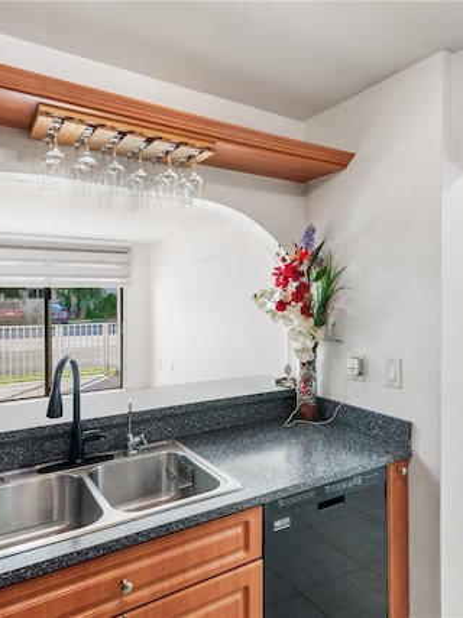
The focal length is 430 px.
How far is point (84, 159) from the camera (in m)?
1.452
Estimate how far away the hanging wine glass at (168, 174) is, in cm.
158.9
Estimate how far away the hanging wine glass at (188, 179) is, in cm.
162.2
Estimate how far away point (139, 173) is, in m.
1.553
